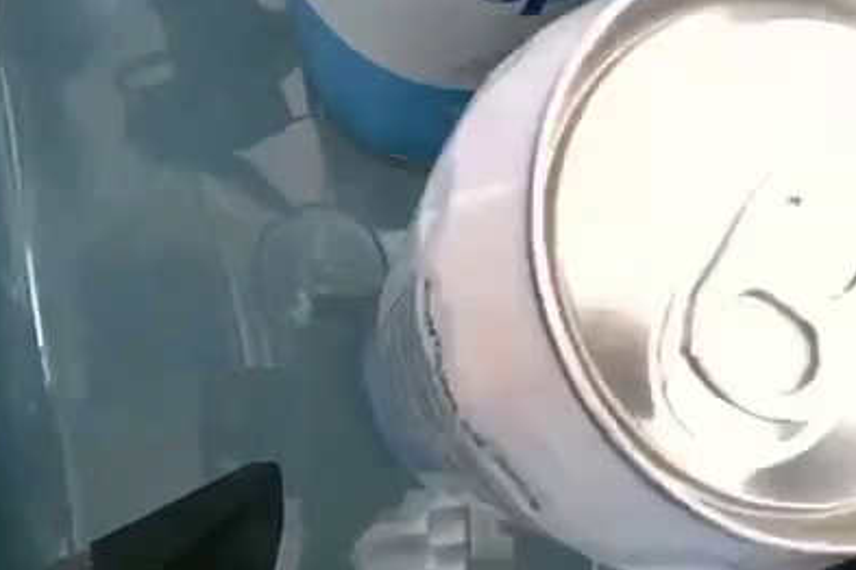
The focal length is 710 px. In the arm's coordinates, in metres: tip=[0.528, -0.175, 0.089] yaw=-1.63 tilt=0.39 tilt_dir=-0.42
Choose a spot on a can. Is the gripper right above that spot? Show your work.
Can: at (730, 349)
Going straight down, the gripper lands at: (521, 495)
Error right in the image ≈ 0.007 m
Error up in the image ≈ 0.019 m
Image right, in the arm's axes = (cos(yaw), sin(yaw)) = (cos(-1.63), sin(-1.63)) = (-0.059, -0.998)
Image up, in the arm's axes = (-sin(yaw), cos(yaw)) = (0.998, -0.059)
Move = error right × image right + error up × image up = 0.007 × (-0.059, -0.998) + 0.019 × (0.998, -0.059) = (0.019, -0.008) m
Target = tip + move = (0.528, -0.175) + (0.019, -0.008) = (0.547, -0.183) m
Distance to move = √(0.019² + (-0.008)²) = 0.021 m
Lined up (within 0.02 m)? 0.021 ≥ 0.02, so no
